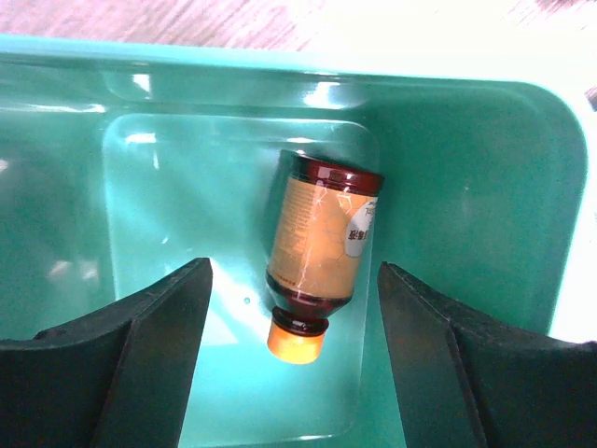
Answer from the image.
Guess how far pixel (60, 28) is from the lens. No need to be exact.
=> Approx. 0.16 m.
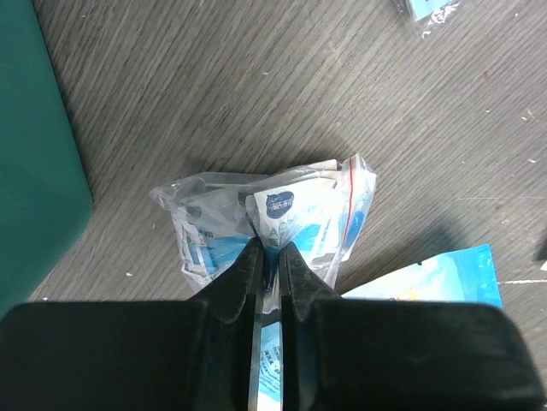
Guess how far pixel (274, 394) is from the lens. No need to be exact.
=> Approx. 0.21 m.
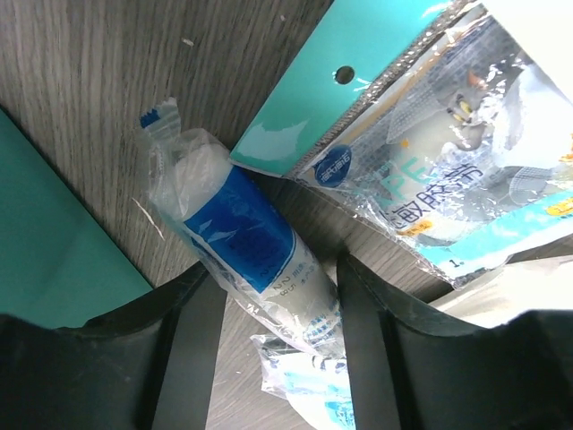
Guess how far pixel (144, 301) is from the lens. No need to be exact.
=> Approx. 0.09 m.
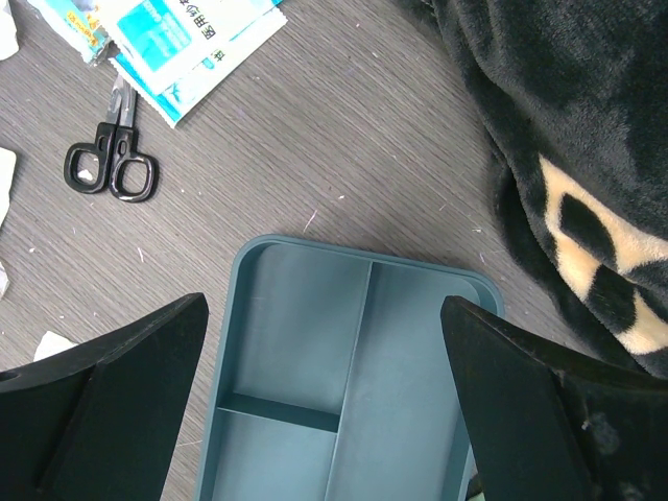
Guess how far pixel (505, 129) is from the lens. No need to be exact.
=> Approx. 0.21 m.
